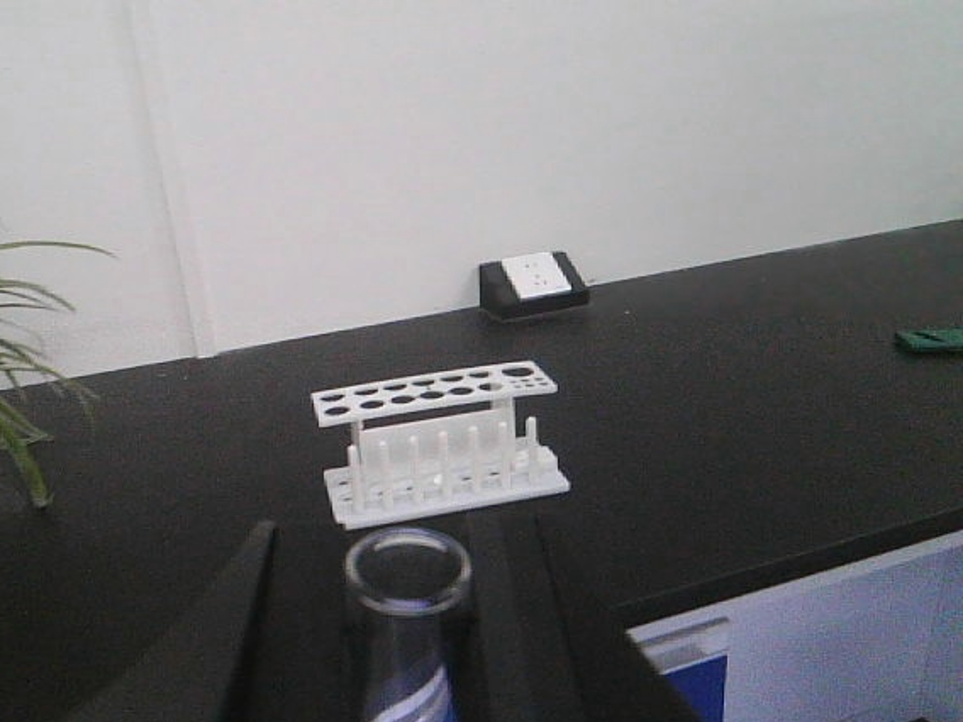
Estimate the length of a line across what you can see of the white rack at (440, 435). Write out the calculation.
True size ≈ 13.4 cm
Opposite edges: (430, 374), (453, 511)
Size in pixels = √((453 − 430)² + (511 − 374)²) = 139 px
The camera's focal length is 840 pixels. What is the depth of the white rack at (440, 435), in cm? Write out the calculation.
Distance from the camera = focal length × true size ÷ size in pixels = 840 × 13.4 ÷ 139 = 81.0 cm
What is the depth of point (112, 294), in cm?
114.4
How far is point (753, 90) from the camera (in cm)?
136.0
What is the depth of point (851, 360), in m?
1.01
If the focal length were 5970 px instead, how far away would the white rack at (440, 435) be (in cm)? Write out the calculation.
Distance from the camera = focal length × true size ÷ size in pixels = 5970 × 13.4 ÷ 139 = 575.5 cm
